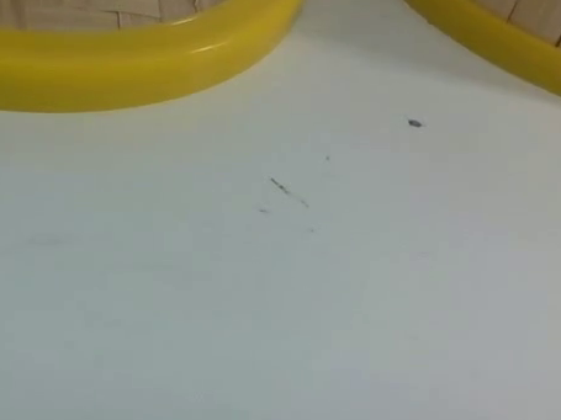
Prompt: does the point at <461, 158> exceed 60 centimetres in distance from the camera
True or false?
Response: False.

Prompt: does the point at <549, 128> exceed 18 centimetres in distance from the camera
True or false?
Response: True.

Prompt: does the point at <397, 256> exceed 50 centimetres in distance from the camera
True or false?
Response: False.

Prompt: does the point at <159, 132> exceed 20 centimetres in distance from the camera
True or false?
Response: True.

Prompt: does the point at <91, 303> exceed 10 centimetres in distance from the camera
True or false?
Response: True.

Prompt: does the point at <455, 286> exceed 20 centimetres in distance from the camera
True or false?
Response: True.

